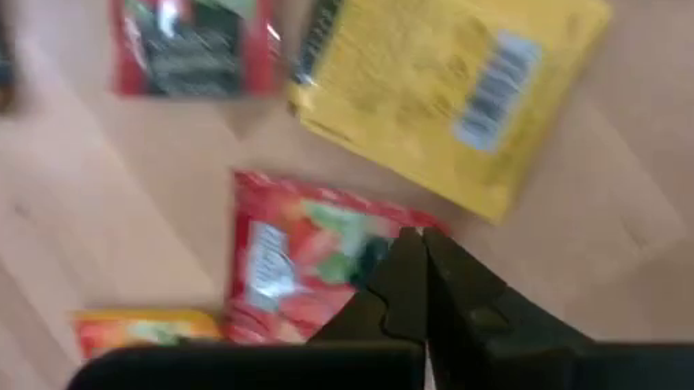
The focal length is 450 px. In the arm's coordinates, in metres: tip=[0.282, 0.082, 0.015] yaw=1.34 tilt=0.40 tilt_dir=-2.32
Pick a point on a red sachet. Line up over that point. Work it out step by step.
Red sachet: pixel (292, 253)
Spot straight below the gripper: (452, 223)
Offset right in the image ≈ -0.051 m
Offset up in the image ≈ -0.013 m
Image right, in the arm's axes = (cos(yaw), sin(yaw)) = (cos(1.34), sin(1.34)) = (0.229, 0.973)
Image up, in the arm's axes = (-sin(yaw), cos(yaw)) = (-0.973, 0.229)
Move = offset right × image right + offset up × image up = -0.051 × (0.229, 0.973) + (-0.013) × (-0.973, 0.229) = (0.001, -0.053) m
Target = tip + move = (0.282, 0.082) + (0.001, -0.053) = (0.283, 0.029) m
Distance to move = √(0.001² + (-0.053)²) = 0.053 m
Lined up before the move (within 0.02 m)? 0.053 ≥ 0.02, so no
